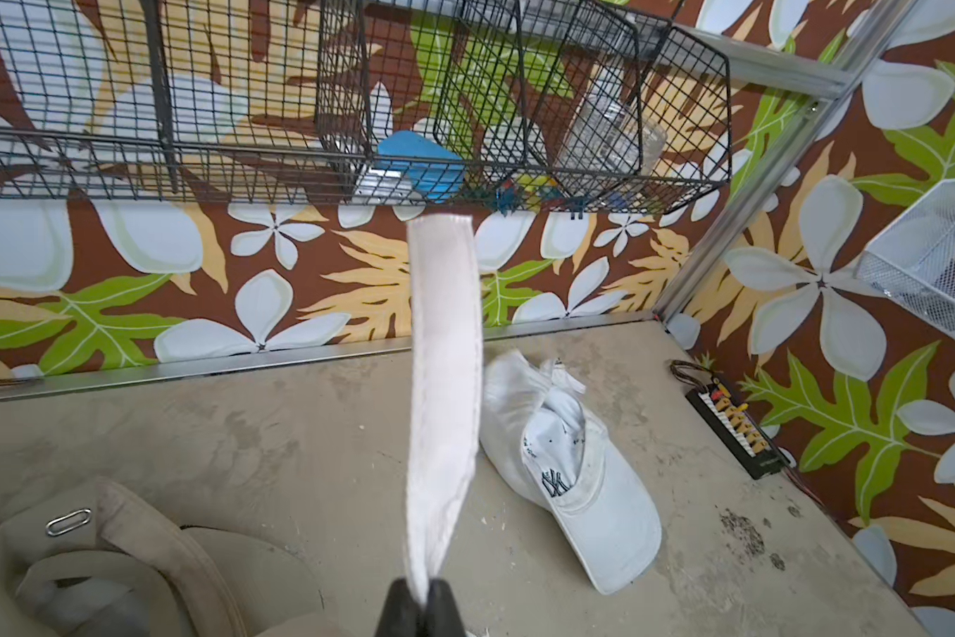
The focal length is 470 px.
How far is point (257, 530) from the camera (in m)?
0.440
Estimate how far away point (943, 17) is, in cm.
54.9
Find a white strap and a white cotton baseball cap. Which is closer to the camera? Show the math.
White strap: at (444, 274), depth ≈ 10.4 cm
White cotton baseball cap: at (557, 459), depth ≈ 57.2 cm
Depths: 10.4 < 57.2
Answer: white strap
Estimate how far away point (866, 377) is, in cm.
64.1
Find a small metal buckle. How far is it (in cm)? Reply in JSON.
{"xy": [78, 518], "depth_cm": 30.4}
